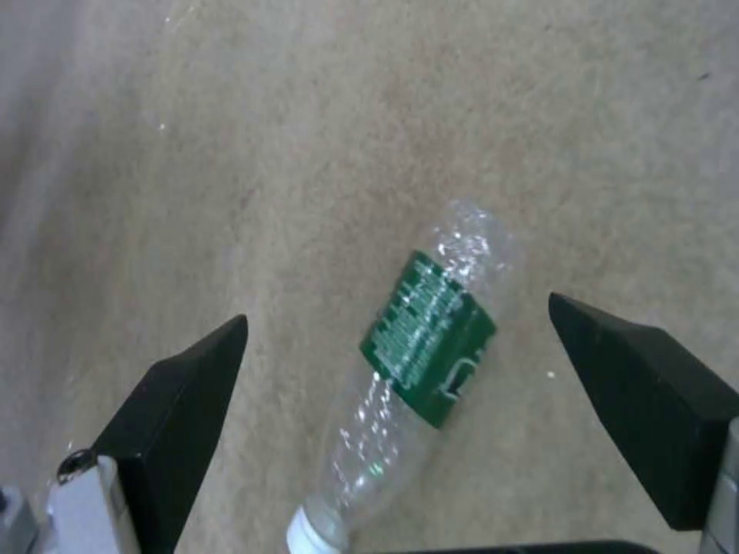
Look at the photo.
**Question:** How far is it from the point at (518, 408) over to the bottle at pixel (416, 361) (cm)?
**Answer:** ~8.3 cm.

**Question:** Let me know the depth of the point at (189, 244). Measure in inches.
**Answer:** ~12.8 in.

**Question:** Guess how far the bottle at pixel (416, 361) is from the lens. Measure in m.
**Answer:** ~0.194 m.

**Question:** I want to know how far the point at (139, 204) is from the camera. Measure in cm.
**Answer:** ~35.2 cm.

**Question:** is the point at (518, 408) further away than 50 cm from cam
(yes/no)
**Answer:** No.

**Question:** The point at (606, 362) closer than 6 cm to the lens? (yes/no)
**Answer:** No.

